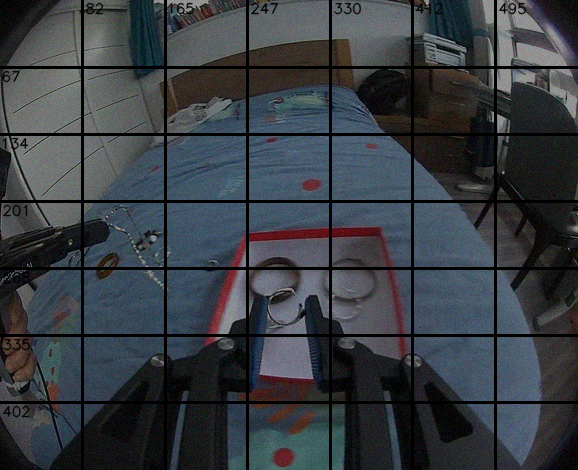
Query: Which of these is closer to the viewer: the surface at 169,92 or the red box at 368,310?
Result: The red box at 368,310.
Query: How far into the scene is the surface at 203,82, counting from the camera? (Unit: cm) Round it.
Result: 134 cm.
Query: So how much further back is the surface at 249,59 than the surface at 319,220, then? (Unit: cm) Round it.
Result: 84 cm.
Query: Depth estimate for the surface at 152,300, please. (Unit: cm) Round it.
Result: 31 cm.
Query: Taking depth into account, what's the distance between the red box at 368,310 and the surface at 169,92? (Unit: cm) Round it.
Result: 208 cm.
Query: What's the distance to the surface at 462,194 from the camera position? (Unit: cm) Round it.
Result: 114 cm.
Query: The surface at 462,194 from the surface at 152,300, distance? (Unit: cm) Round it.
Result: 172 cm.
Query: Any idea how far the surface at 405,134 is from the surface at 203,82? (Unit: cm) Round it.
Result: 158 cm.
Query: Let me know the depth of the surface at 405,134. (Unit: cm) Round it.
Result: 123 cm.
